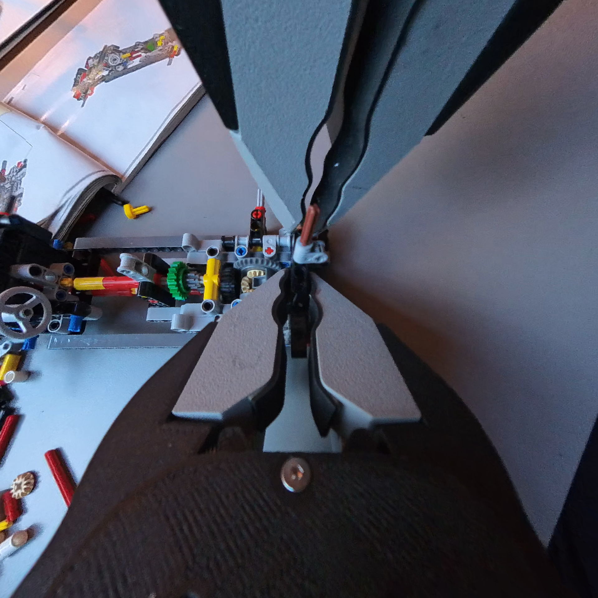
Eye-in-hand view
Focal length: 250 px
Along the optical axis, the tan bevel gear near (251, 279) is offset behind the light grey connector near (309, 254) by 3.4 cm.
Checking the green gear near (177, 280) against the pale grey table near (97, 388), the farther from the camera turns out to be the pale grey table.
The camera's distance to pixel (260, 146) comes out to 7.3 cm.
Of the black perforated plastic beam near (299, 310) and the reddish-brown axle near (309, 225), nearest the camera position is the reddish-brown axle.
In this image, the depth of the toy chassis near (200, 275) is roughly 14.1 cm.
From the lens, pixel (284, 122) is about 6.7 cm away.
In terms of distance to the camera, between pixel (490, 142) and pixel (286, 429) the larger belongs to pixel (490, 142).
